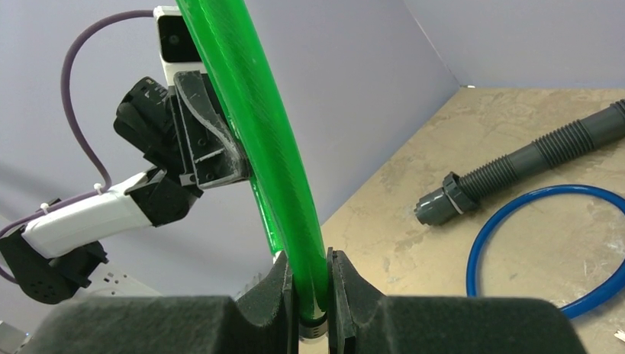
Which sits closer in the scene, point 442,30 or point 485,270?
point 485,270

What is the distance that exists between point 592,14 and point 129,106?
0.610 meters

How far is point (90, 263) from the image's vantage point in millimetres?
500

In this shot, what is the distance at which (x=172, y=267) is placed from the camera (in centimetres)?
85.6

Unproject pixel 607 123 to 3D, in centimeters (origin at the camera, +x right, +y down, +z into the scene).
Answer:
(38.5, -6.9, 42.1)

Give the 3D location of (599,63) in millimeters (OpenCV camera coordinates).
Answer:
(442, -175, 499)

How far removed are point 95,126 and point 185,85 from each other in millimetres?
611

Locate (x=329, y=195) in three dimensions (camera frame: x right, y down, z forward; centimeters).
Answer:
(4.5, 5.0, 87.9)

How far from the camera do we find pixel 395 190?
73.1 centimetres

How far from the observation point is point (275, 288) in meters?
0.092

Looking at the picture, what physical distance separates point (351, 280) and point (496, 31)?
701mm

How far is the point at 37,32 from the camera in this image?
27.14 inches

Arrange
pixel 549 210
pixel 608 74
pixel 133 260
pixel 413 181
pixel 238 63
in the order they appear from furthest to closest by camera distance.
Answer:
pixel 133 260
pixel 413 181
pixel 608 74
pixel 549 210
pixel 238 63

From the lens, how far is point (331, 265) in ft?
0.370

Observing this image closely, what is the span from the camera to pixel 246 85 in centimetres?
8.4

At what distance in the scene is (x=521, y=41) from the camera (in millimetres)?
592

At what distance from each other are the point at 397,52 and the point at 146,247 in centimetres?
79.4

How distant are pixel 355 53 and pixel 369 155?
0.255 metres

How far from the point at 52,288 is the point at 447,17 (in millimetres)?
862

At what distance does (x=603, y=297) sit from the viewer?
0.314 m

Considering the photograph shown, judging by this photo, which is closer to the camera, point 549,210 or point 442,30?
point 549,210

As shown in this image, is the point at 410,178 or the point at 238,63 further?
the point at 410,178

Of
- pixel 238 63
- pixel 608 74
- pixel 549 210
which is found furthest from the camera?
pixel 608 74
